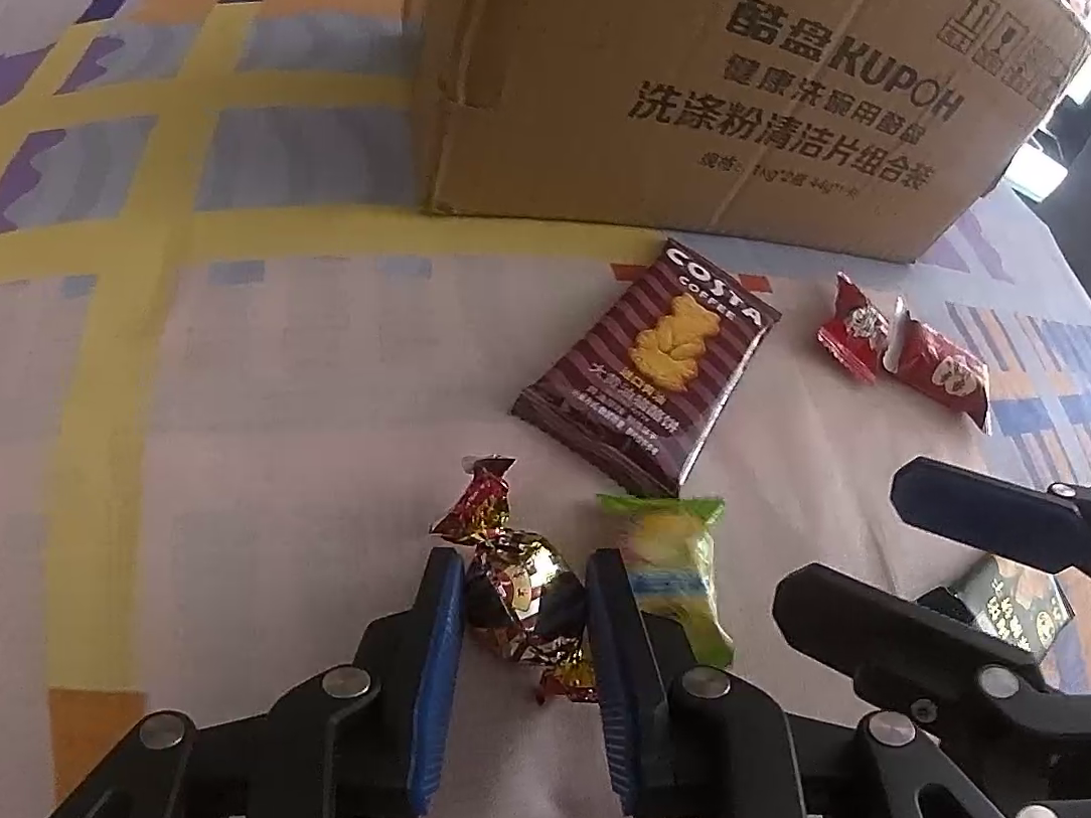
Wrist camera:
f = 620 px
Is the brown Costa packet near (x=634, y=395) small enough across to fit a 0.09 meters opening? yes
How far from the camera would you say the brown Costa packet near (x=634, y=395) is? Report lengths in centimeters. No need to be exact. Close to 15 centimeters.
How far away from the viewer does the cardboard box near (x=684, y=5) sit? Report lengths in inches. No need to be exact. About 5 inches from the camera.
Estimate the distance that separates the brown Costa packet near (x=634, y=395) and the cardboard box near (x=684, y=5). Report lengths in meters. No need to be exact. They're about 0.10 meters apart.
